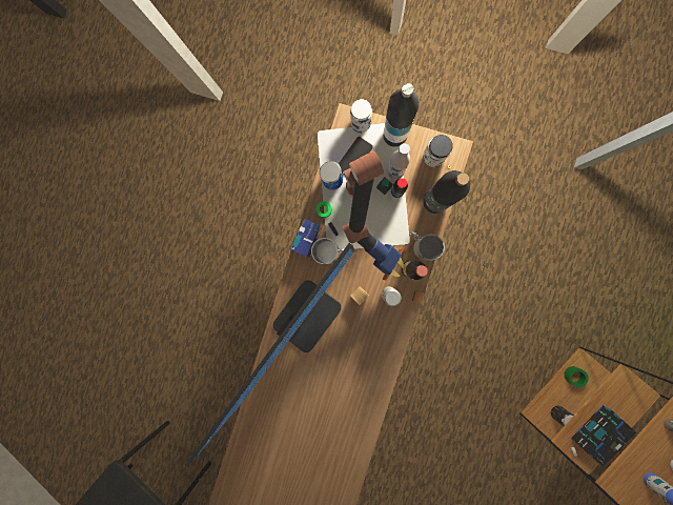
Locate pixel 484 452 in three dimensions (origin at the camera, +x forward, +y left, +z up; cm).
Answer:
(199.8, -90.5, -122.7)

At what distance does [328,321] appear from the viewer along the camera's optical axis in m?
1.163

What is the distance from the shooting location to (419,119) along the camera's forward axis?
2.092 meters

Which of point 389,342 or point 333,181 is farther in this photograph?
point 389,342

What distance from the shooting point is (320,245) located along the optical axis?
117.8 centimetres

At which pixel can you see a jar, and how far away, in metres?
(361, 116), 1.072 metres

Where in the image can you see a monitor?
(300, 339)

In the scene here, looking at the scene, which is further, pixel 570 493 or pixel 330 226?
pixel 570 493

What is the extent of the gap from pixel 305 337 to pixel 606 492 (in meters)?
1.354

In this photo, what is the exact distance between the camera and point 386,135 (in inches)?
43.91

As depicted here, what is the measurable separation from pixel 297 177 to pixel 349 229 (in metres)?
1.336

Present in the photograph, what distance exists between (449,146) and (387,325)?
637 mm

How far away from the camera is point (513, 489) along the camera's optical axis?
6.494 feet

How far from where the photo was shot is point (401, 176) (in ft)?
3.752

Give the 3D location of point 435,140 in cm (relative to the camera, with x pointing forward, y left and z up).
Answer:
(106.0, -32.3, 36.4)

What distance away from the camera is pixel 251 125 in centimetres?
217.1

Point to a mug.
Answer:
[325, 250]

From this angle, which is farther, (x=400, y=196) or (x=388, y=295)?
(x=400, y=196)

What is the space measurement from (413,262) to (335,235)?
30.5 cm

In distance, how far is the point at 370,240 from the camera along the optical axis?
942mm

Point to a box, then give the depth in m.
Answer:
[306,238], 1.118 m
